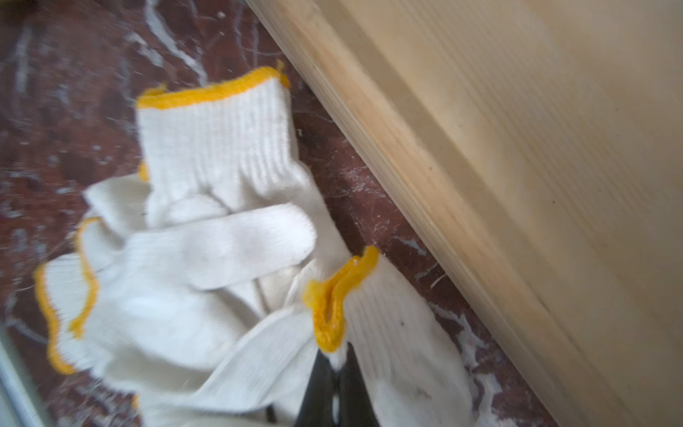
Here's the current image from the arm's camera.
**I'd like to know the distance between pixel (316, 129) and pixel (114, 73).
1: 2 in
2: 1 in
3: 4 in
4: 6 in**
4

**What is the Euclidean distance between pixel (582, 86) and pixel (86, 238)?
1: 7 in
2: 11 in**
2

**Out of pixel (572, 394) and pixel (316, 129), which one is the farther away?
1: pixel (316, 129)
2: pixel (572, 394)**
1

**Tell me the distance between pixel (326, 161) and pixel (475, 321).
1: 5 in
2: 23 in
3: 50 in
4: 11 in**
1

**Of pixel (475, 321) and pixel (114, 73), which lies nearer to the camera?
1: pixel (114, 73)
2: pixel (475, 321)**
2

